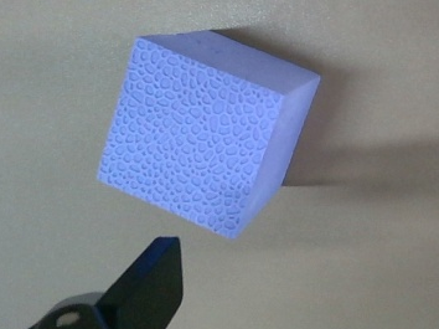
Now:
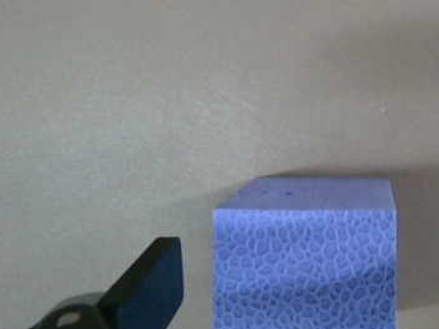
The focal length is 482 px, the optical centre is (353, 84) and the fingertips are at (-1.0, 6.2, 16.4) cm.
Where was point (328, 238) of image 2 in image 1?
[220, 96]
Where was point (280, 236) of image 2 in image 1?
[182, 79]
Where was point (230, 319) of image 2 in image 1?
[124, 130]
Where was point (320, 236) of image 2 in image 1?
[214, 92]
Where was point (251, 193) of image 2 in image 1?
[187, 38]
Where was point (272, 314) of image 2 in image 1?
[157, 139]
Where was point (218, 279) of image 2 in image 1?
[123, 95]
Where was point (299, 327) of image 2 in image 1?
[176, 158]
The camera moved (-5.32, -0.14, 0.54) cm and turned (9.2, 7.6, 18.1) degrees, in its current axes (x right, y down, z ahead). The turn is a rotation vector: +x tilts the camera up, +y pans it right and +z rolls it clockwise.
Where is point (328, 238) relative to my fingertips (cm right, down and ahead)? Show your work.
In image 1: (220, 96)
Lens distortion: small
Corrected for the turn = (220, 96) rotated by (-9.2, -7.6, -18.1) degrees = (169, 230)
Disparity in x = 169 − 328 = -159 px
Pixels from centre = 169 − 353 = -184 px
Depth = (focal length × move right − pixels from centre × move ahead) / disparity = (482 × (-5.32) − (-184) × 0.54) / (-159) = (-2564.24 − (-99.36)) / (-159) = -2464.88 / (-159) = 15.5 cm
Right of the camera = (x − centre x) × depth / focal length = (328 − 353) × 15.5 / 482 = -0.8 cm
Down from the camera = (y − centre y) × depth / focal length = (238 − 84) × 15.5 / 482 = 5.0 cm
From the fingertips = (right, down, depth) − fingertips = (-0.8, 5.0, 15.5) − (-1.0, 6.2, 16.4) = (0.2, -1.2, -0.9) cm
Between the fingers? maybe
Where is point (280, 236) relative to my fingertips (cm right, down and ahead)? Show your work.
In image 1: (182, 79)
Lens distortion: small
Corrected for the turn = (182, 79) rotated by (-9.2, -7.6, -18.1) degrees = (123, 226)
Disparity in x = 123 − 280 = -157 px
Pixels from centre = 123 − 353 = -230 px
Depth = (focal length × move right − pixels from centre × move ahead) / disparity = (482 × (-5.32) − (-230) × 0.54) / (-157) = (-2564.24 − (-124.2)) / (-157) = -2440.04 / (-157) = 15.5 cm
Right of the camera = (x − centre x) × depth / focal length = (280 − 353) × 15.5 / 482 = -2.3 cm
Down from the camera = (y − centre y) × depth / focal length = (236 − 84) × 15.5 / 482 = 4.9 cm
From the fingertips = (right, down, depth) − fingertips = (-2.3, 4.9, 15.5) − (-1.0, 6.2, 16.4) = (-1.3, -1.3, -0.9) cm
Between the fingers? maybe
